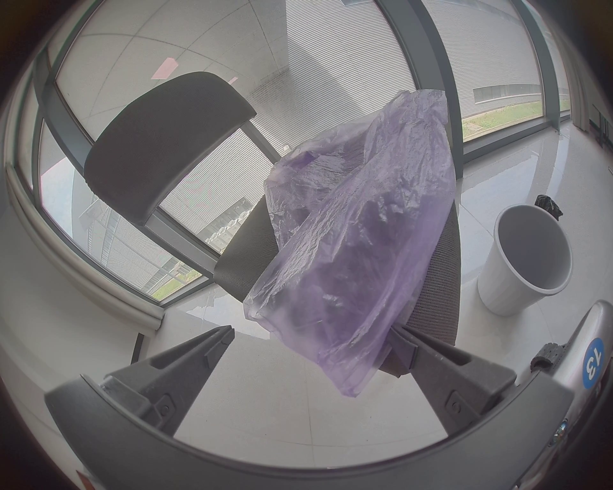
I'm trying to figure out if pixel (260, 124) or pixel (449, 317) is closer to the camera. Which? pixel (449, 317)
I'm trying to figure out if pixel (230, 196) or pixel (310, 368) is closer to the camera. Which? pixel (310, 368)
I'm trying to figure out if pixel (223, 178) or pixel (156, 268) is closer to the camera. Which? pixel (223, 178)
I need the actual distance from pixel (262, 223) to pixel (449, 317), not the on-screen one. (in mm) 282 millimeters
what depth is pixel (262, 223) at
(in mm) 286 millimeters
